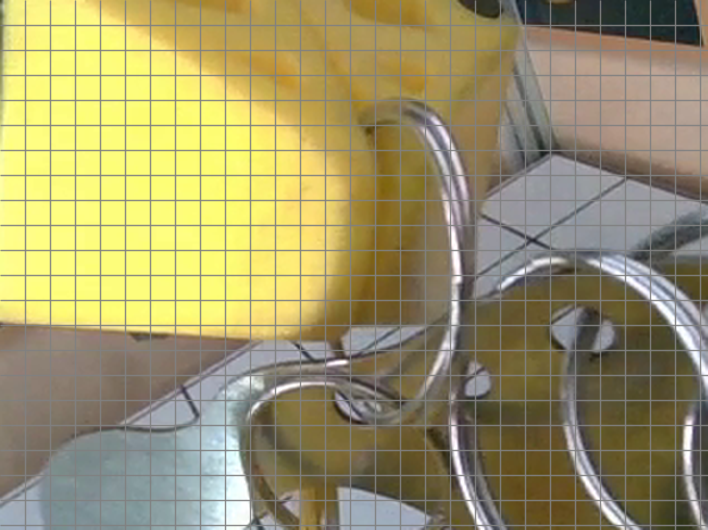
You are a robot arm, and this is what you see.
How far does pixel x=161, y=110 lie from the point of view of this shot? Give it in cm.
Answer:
Close to 6.7 cm.
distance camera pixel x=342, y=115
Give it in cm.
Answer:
Roughly 6.6 cm.
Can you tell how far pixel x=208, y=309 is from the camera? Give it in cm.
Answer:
Approximately 6.9 cm.
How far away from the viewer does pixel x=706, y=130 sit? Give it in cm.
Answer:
66.8 cm, roughly.
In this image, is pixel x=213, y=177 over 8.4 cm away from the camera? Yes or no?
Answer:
No
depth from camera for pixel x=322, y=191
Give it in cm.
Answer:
6.3 cm.
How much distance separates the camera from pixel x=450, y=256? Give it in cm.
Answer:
Depth: 7.3 cm.
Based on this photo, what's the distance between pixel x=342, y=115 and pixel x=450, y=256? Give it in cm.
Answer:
Around 1.5 cm.
